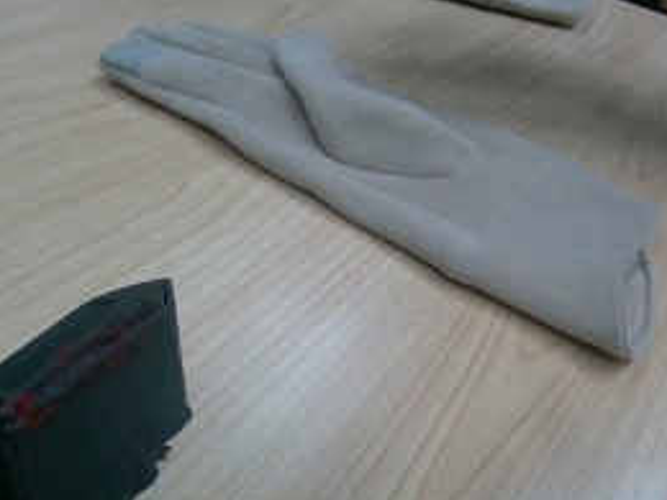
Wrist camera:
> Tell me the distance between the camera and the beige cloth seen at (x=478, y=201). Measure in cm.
roughly 20.9 cm
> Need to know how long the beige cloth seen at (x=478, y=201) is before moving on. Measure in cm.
roughly 23.7 cm
